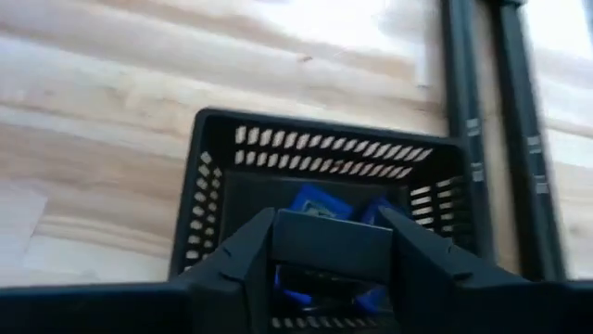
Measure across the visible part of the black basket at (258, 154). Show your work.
Real size ~ 15.2 cm
Edge pixels: (182, 193), (461, 169)
Size in pixels = sqrt((461 - 182)**2 + (193 - 169)**2) = 280 px
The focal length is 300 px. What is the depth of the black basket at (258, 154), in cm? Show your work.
Distance from the camera = focal length * real size / size in pixels = 300 * 15.2 / 280 = 16.3 cm
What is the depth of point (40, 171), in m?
0.173
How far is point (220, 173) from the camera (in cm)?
18.0
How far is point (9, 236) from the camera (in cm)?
16.0
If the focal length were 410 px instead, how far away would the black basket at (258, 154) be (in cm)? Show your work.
Distance from the camera = focal length * real size / size in pixels = 410 * 15.2 / 280 = 22.3 cm
